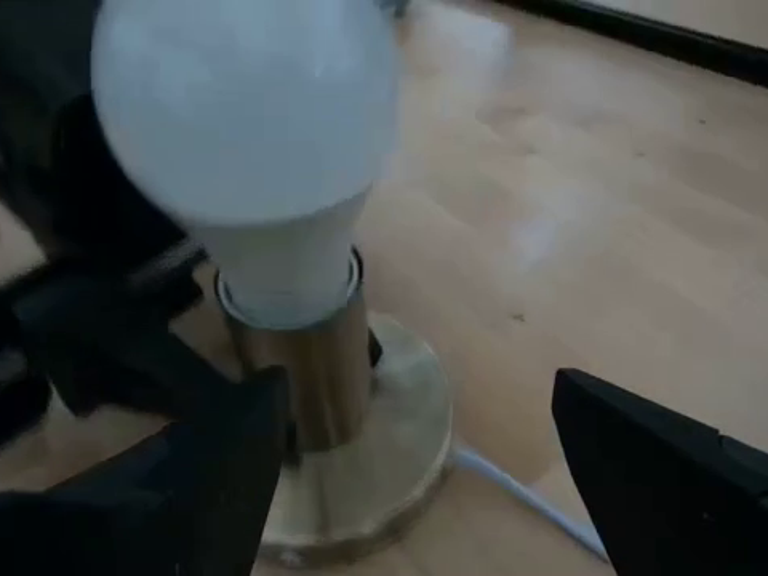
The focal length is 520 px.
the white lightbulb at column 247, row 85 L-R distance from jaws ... Left by 3.1 centimeters
